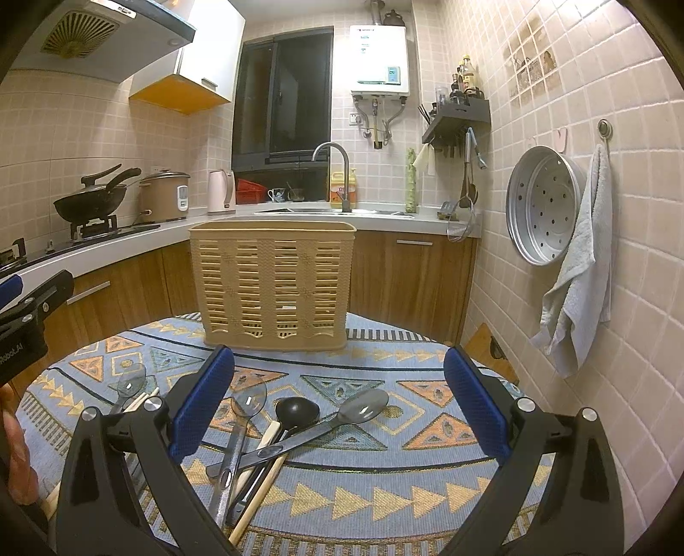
In terms of distance to the camera, which is greater: the point at (x=466, y=369) or the point at (x=155, y=151)?
Answer:
The point at (x=155, y=151).
Distance of the point at (x=274, y=360) from the lens?
Answer:
Roughly 0.3 m.
The point at (x=222, y=108) is how far from the camera?
Answer:
Roughly 1.3 m.
From the point at (x=317, y=180), how far is the point at (x=199, y=148)?
Answer:
Roughly 0.8 m.
Next: the point at (x=442, y=166) or the point at (x=317, y=180), which is closer to the camera?
Answer:
The point at (x=442, y=166).
